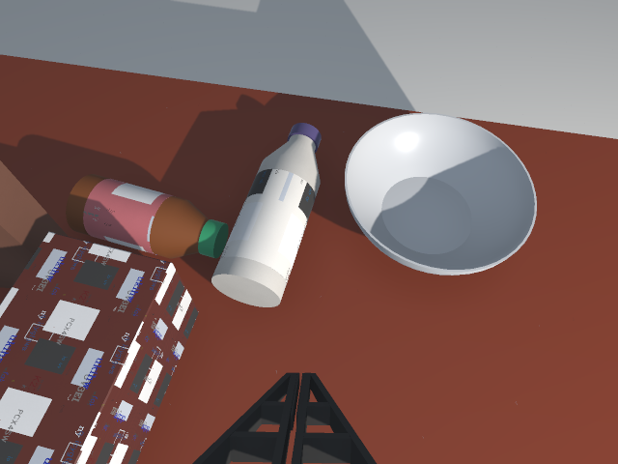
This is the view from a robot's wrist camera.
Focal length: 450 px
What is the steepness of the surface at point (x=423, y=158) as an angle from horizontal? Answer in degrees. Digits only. 40
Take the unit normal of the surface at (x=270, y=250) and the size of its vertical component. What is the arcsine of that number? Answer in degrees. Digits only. 63
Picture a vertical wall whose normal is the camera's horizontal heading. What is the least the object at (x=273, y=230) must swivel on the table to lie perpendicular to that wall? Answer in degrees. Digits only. 14
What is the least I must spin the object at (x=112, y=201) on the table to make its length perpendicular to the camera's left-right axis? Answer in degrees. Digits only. 75
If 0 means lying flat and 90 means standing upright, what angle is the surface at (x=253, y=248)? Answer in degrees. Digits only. 0
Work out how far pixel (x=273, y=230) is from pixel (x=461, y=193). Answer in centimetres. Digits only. 19
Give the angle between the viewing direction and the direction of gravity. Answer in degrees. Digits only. 30
